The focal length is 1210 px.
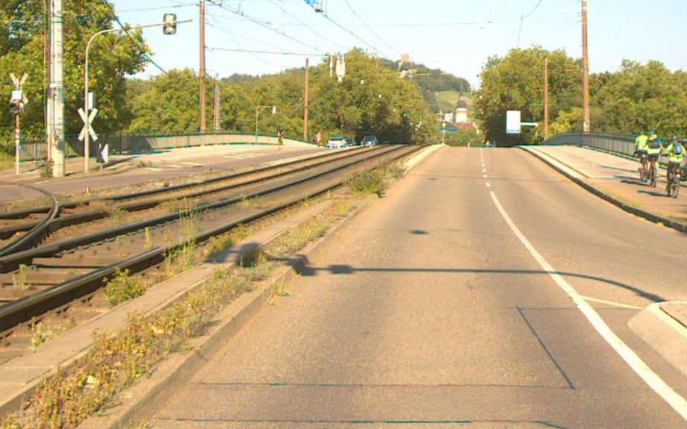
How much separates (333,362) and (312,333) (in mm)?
1316

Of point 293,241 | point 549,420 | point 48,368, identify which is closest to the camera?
point 549,420

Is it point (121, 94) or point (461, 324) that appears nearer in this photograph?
point (461, 324)

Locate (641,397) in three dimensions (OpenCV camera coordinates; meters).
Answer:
(1.88, 1.11, 7.60)

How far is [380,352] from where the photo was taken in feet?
30.1

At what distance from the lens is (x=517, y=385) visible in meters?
7.87

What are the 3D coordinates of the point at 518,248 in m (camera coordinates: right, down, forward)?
(2.68, 0.51, 18.35)

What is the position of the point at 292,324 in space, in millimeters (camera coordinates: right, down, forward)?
(-439, 910, 10641)

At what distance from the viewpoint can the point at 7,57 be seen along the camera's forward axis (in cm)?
6567

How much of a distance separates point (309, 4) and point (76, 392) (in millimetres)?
33850

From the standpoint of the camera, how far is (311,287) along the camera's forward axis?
44.3 feet

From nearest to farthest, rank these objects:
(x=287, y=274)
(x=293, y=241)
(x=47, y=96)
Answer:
(x=287, y=274) < (x=293, y=241) < (x=47, y=96)

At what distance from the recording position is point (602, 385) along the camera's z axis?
7.98m

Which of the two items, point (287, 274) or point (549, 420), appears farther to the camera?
point (287, 274)

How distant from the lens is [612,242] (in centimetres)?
1975

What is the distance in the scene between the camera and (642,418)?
6942 mm

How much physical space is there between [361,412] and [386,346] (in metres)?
2.36

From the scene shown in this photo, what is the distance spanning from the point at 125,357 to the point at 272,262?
23.0ft

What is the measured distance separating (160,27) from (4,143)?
16.4 m

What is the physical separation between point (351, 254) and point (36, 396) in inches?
443

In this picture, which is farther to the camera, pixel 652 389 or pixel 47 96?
pixel 47 96

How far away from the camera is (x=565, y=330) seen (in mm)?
10269

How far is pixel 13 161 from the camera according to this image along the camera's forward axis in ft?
201
